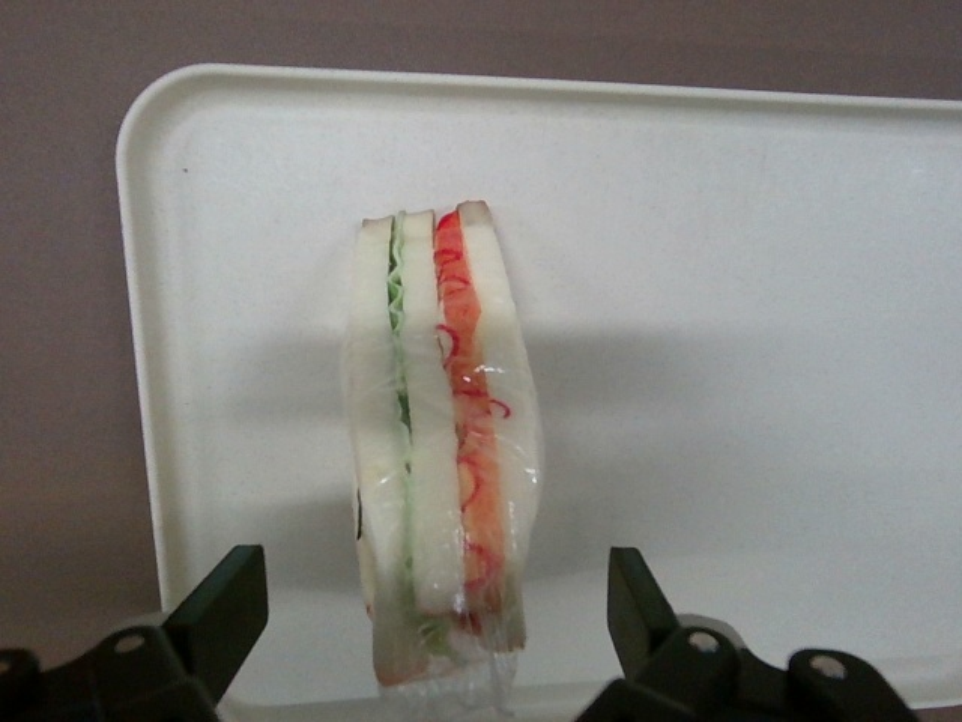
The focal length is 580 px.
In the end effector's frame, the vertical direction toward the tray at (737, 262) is up.
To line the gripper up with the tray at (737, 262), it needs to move 11.3 cm right.
